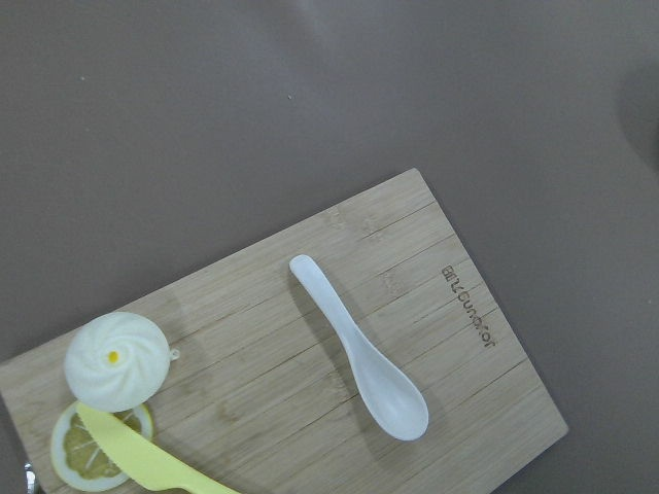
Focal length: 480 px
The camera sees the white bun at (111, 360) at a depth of 271 mm.
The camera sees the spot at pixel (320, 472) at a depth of 318 mm.
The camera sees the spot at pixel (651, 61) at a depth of 504 mm.
